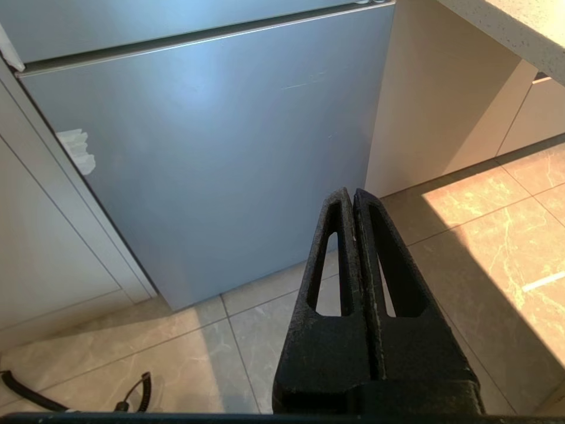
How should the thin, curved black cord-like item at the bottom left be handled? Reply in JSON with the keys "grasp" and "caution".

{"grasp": "pinch it lightly along its thin curved part", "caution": "lift slowly and do not yank it, as it may be attached to something"}

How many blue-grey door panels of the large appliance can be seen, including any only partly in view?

Two blue-grey door panels can be seen.

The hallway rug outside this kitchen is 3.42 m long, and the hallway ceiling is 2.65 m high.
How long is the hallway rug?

The hallway rug is 3.42 m long.

is the point at (535, 107) closer than 60 centimeters to the camera

no

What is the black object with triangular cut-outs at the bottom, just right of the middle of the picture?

It is a gripper with two black fingers.

Where along the depth axis is the floor tiles seen at (530, 235), counting from the camera?

126.6 centimeters

